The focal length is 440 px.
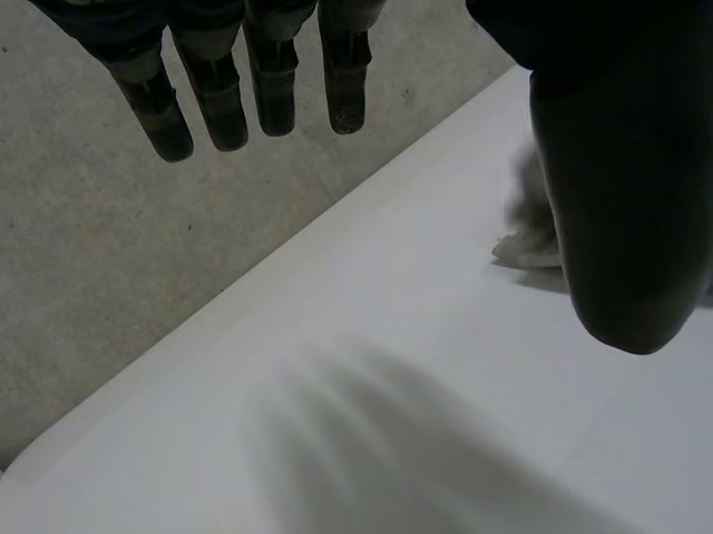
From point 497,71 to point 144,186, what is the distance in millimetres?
662

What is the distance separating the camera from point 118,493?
0.35 metres

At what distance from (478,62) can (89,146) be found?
2.165ft

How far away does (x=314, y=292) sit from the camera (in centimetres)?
49.2

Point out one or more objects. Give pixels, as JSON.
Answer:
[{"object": "towel", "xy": [534, 231]}]

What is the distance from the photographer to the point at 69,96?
0.52m

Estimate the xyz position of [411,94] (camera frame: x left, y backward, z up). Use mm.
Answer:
(-93, -748, 304)

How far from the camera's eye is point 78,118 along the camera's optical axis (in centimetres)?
53.1

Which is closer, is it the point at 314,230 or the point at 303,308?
the point at 303,308

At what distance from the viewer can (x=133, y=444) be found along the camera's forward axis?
0.40 metres

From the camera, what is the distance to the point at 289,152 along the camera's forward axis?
660 millimetres

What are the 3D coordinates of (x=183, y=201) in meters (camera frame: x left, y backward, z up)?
(0.240, -0.599, 0.095)

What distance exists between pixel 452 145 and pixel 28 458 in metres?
0.67

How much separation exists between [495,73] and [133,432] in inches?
32.40

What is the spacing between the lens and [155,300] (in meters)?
0.60

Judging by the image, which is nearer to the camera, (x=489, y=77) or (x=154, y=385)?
(x=154, y=385)

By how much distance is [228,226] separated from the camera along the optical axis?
631mm

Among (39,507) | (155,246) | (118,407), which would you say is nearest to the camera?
(39,507)
